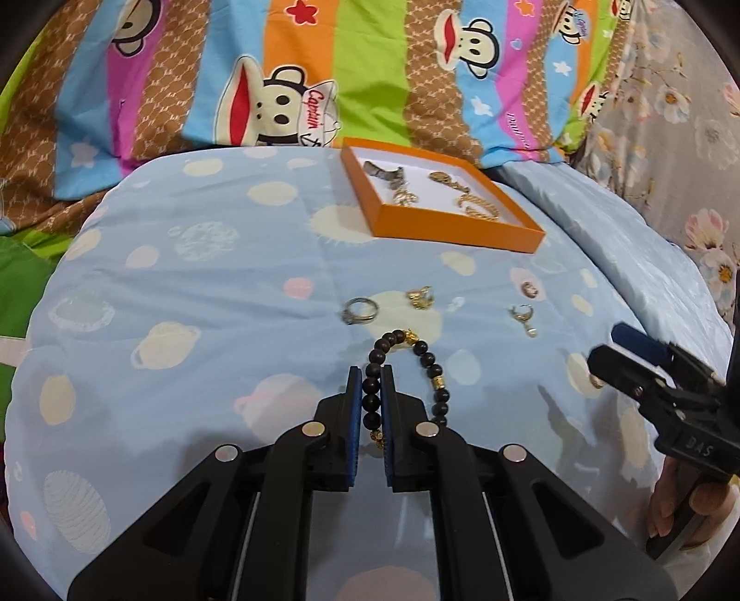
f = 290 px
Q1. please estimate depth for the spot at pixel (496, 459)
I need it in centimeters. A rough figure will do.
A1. Around 6 cm.

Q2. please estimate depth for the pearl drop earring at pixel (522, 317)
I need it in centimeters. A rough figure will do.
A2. Around 21 cm.

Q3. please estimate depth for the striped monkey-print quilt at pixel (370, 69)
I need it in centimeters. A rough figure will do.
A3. Around 39 cm.

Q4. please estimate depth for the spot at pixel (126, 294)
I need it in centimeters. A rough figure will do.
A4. Around 14 cm.

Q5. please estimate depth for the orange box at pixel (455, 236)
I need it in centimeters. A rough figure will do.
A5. Around 25 cm.

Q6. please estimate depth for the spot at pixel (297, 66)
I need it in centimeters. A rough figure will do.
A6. Around 35 cm.

